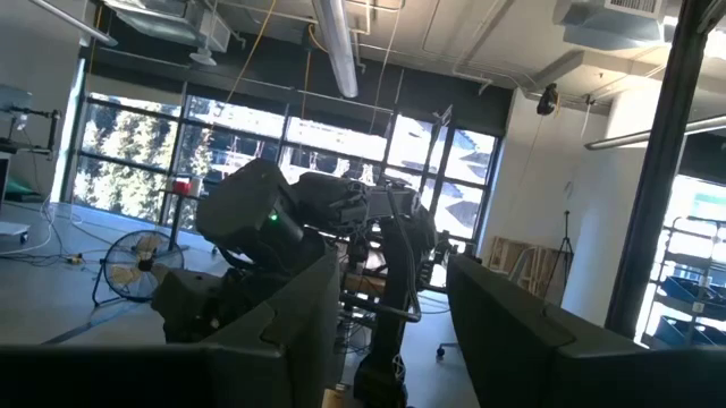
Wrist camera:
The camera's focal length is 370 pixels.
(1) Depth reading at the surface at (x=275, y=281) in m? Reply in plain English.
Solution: Along the camera's viewing axis, the surface at (x=275, y=281) is 0.32 meters out.
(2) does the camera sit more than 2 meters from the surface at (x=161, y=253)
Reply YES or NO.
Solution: YES
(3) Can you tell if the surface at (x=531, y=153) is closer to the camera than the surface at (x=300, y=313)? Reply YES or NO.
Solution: NO
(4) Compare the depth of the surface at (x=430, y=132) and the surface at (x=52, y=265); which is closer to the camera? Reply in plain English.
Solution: Measured from the camera, the closer of the surface at (x=430, y=132) and the surface at (x=52, y=265) is the surface at (x=52, y=265).
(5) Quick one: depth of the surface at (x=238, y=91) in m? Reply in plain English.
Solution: The camera is separated from the surface at (x=238, y=91) by 4.72 meters.
